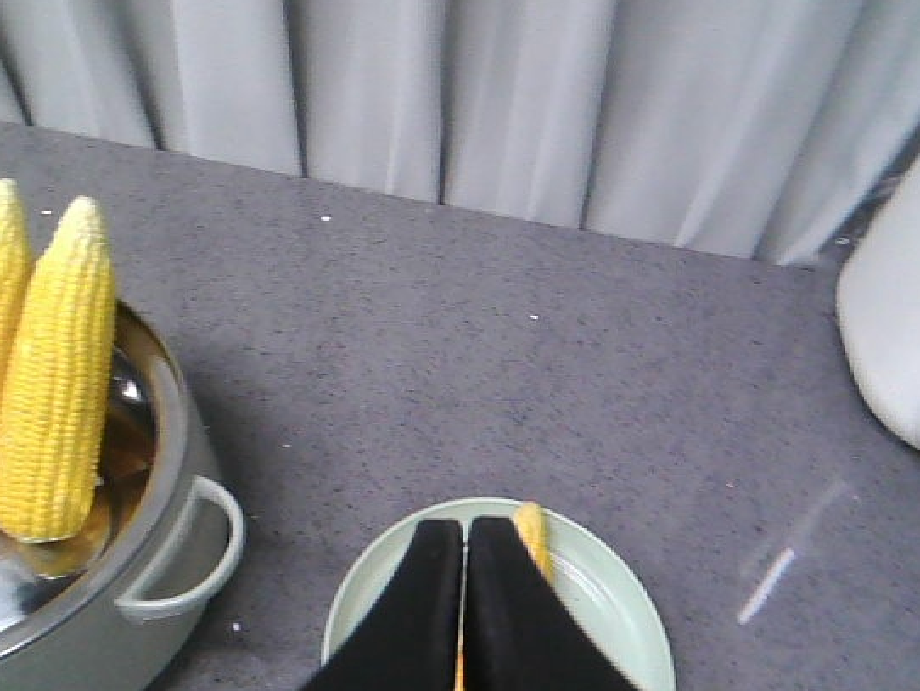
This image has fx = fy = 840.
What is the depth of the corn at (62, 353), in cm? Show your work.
Actual size ~ 17.7 cm
Endpoints: (33, 540), (87, 198)
Apparent size = sqrt((87 - 33)**2 + (540 - 198)**2) = 346 px
Depth = focal length * actual size / apparent size = 840 * 17.7 / 346 = 43.0 cm
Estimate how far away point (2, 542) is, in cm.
46.3
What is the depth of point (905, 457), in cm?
63.6
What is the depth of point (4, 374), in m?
0.437
